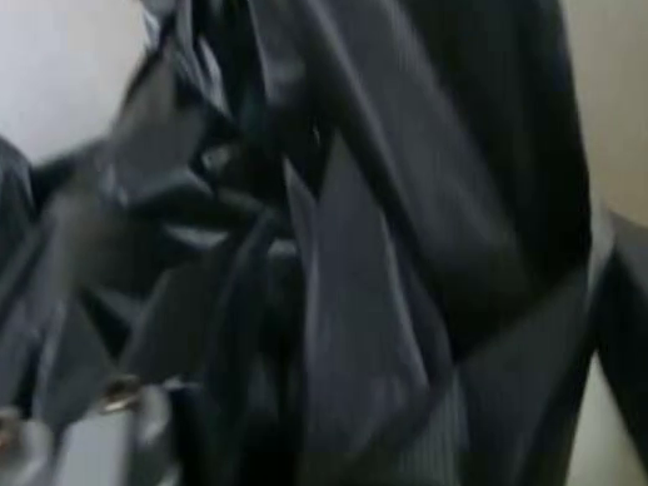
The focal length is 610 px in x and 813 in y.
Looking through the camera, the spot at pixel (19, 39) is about 23.2 in away.
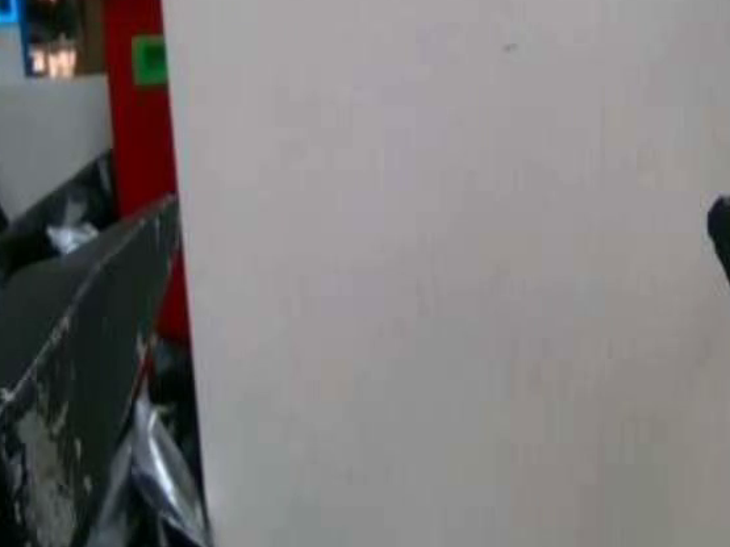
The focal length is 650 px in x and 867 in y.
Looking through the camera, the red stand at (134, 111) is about 27.1 in away.
